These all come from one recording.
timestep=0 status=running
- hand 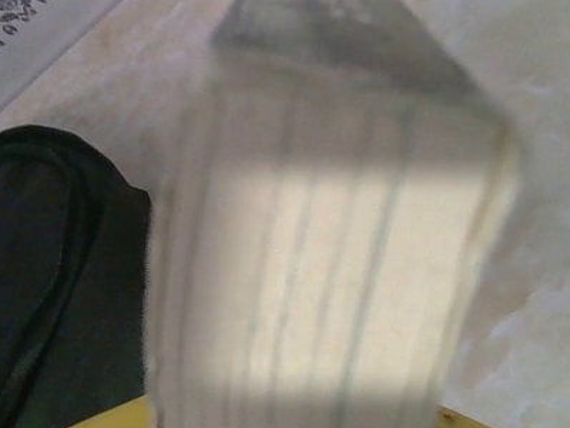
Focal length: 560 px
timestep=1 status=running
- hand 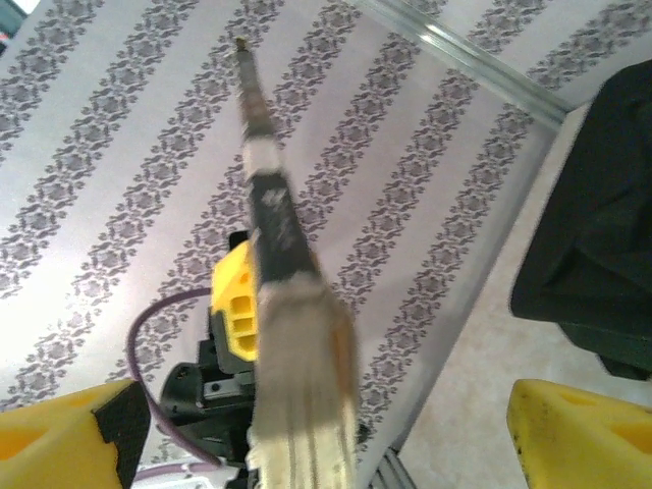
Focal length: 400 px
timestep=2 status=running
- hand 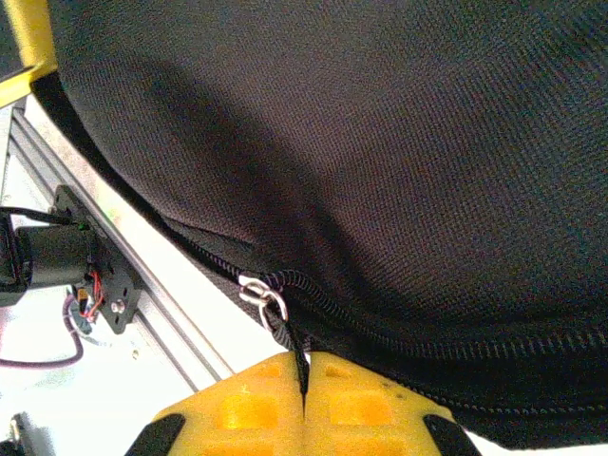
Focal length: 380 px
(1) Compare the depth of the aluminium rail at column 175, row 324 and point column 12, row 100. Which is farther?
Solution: The aluminium rail at column 175, row 324.
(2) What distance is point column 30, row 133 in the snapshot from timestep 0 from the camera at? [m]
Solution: Around 0.400 metres.
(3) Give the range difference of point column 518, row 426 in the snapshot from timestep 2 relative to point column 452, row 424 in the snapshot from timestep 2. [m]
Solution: Around 0.030 metres.
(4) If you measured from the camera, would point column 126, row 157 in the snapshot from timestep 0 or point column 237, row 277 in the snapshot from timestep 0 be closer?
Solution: Point column 237, row 277 in the snapshot from timestep 0.
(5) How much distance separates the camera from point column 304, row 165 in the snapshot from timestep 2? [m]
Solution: Around 0.144 metres.
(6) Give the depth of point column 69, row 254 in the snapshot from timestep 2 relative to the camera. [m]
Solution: Around 0.367 metres.
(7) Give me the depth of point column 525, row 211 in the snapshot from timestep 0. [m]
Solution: Around 0.266 metres.
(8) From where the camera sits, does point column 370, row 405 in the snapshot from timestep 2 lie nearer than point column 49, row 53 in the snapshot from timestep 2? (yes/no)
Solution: Yes.
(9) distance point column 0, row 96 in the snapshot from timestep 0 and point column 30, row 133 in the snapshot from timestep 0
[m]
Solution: Around 0.330 metres.
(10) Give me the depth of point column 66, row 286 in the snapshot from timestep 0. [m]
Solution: Around 0.298 metres.
